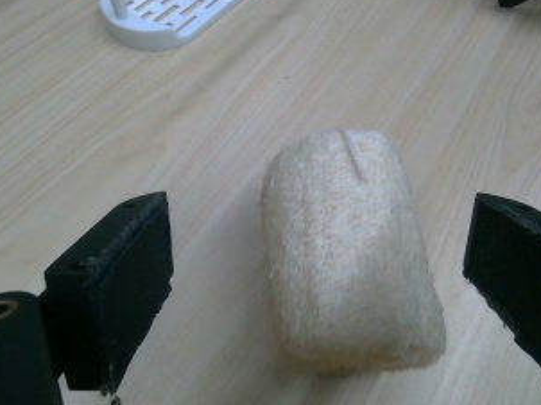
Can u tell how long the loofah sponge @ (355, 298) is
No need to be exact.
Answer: 3 in.
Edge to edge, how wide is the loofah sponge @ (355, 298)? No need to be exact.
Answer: 2 in.
